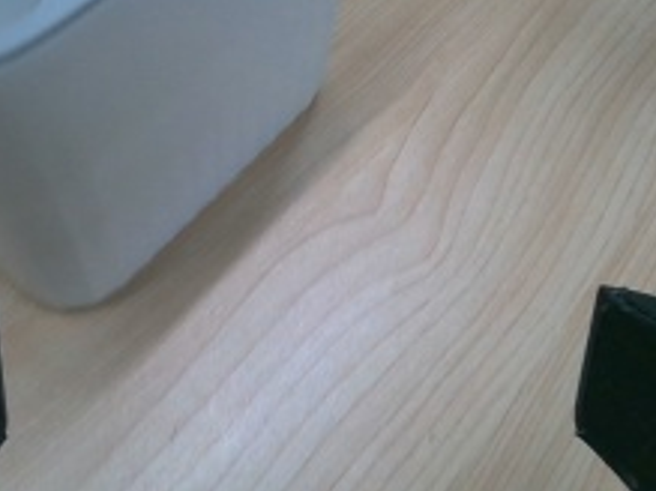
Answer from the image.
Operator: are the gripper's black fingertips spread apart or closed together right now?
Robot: spread apart
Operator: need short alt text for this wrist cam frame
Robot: Grey rounded-corner object on a light wood-grain surface
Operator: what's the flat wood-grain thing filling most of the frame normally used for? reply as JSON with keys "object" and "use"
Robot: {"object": "wood-grain surface, likely a tabletop", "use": "putting things on or working at"}
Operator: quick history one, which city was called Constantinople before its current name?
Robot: Istanbul
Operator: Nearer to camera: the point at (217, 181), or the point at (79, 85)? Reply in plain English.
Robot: It's the point at (79, 85).
